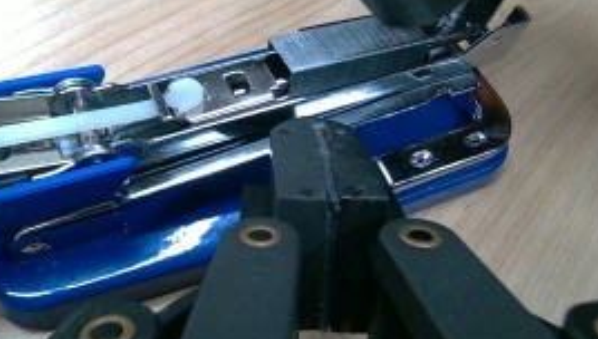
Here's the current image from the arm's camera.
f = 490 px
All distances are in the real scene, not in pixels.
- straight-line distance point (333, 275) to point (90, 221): 0.055 metres
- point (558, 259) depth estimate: 0.134 metres
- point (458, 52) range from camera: 0.128 metres
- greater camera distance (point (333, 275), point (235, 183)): point (235, 183)
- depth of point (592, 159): 0.156 metres
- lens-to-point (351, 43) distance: 0.111 metres
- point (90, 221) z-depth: 0.095 metres
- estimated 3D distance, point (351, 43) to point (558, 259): 0.080 metres
